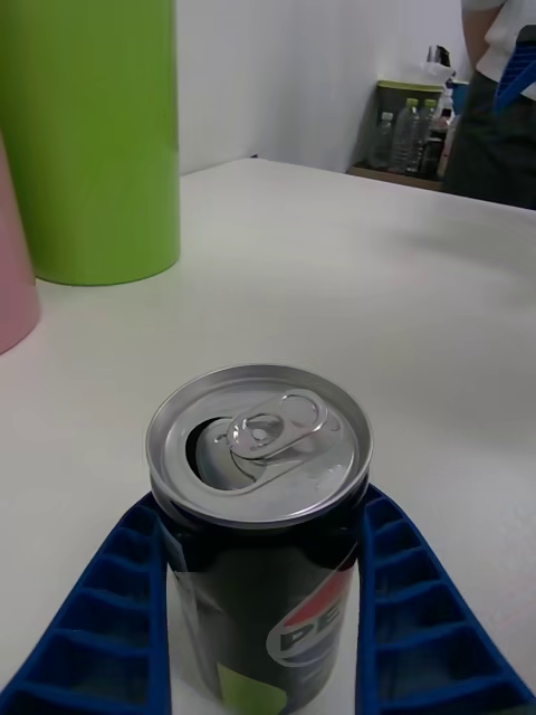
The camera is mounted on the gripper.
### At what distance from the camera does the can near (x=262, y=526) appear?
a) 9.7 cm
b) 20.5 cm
a) 9.7 cm

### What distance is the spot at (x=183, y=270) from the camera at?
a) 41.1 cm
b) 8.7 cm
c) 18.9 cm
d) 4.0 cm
a) 41.1 cm

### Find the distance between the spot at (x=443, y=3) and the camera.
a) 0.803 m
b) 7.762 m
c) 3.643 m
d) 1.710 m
d) 1.710 m

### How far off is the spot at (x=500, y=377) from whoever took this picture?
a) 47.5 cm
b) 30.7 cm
b) 30.7 cm

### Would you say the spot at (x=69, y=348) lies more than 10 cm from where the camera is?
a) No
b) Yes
b) Yes

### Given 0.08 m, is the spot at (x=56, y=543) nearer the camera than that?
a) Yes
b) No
b) No

